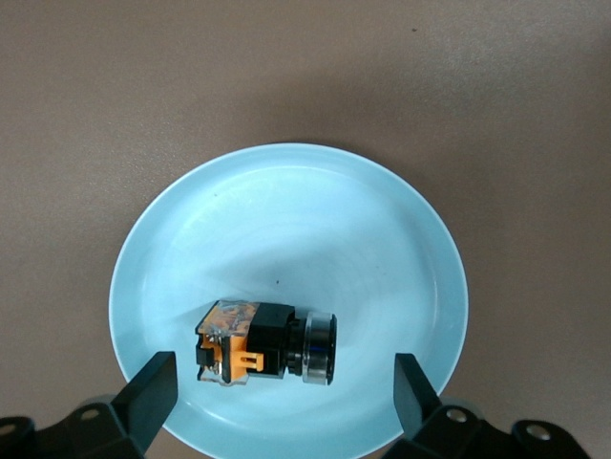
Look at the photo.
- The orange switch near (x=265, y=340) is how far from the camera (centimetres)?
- about 17.2 cm
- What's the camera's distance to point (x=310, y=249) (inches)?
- about 7.8 in
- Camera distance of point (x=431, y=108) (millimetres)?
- about 189 mm
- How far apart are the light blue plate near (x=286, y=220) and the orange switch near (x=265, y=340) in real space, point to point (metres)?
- about 0.061 m
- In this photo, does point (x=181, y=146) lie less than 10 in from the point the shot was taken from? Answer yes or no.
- yes
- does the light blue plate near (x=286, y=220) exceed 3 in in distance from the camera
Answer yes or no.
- yes
